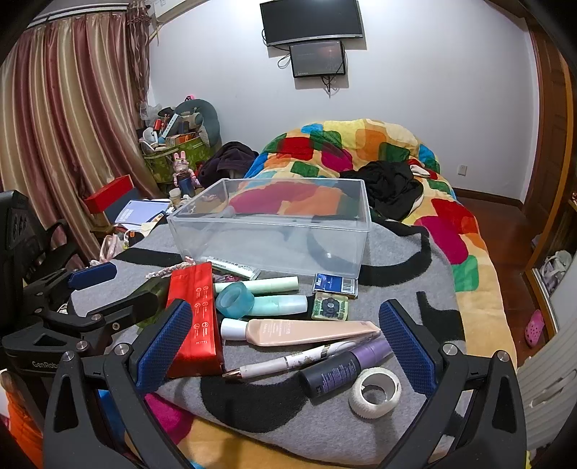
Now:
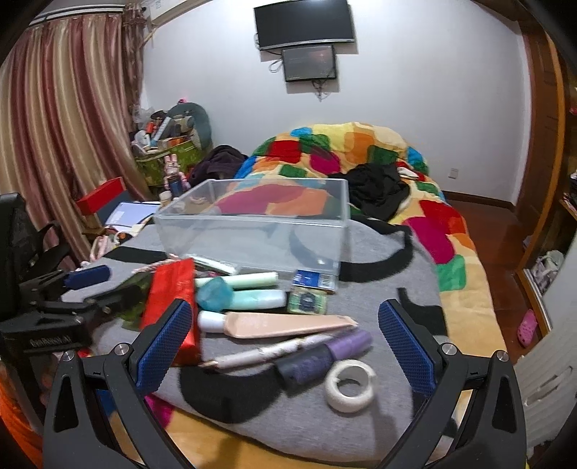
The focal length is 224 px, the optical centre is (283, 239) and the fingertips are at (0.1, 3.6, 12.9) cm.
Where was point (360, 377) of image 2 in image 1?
[384, 384]
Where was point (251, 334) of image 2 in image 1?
[275, 342]
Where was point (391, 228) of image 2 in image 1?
[408, 230]
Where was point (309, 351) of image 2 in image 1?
[334, 358]
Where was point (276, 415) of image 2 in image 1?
[301, 423]
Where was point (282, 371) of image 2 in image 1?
[308, 379]
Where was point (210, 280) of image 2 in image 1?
[229, 285]
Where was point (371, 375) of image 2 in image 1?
[396, 382]
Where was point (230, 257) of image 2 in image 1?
[247, 260]
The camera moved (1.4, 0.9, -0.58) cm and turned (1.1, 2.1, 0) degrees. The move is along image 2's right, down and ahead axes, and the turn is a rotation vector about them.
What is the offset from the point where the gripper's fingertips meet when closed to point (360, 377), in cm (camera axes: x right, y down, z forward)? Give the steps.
Match in image 1: (384, 384)
Lens distortion: too large to triangulate
Depth ≈ 13.9 cm
Right of the camera ≈ 5.9 cm
Down from the camera ≈ 10.5 cm
From the fingertips = (right, down, depth) − fingertips = (5.9, 10.5, 13.9) − (0.1, 3.6, 12.9) = (5.8, 6.9, 1.0) cm
If I closed now, would that point be between the fingertips? no
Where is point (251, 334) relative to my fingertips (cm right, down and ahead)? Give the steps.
Match in image 1: (275, 342)
Lens distortion: small
Without the rotation = (275, 342) rotated by (-1.1, -2.1, 0) degrees = (267, 347)
Parallax in x = 267 − 251 = 16 px
Pixels from centre = 267 − 283 = -16 px
Depth = (focal length × move right − pixels from centre × move ahead) ÷ parallax = (224 × 1.4 − (-16) × (-0.58)) ÷ 16 = (313.6 − 9.28) ÷ 16 = 304.32 ÷ 16 = 19.0 cm
Right of the camera ≈ -2.9 cm
Down from the camera ≈ 8.8 cm
From the fingertips = (right, down, depth) − fingertips = (-2.9, 8.8, 19.0) − (0.1, 3.6, 12.9) = (-3.0, 5.2, 6.1) cm
If I closed now, would that point be between the fingertips? no
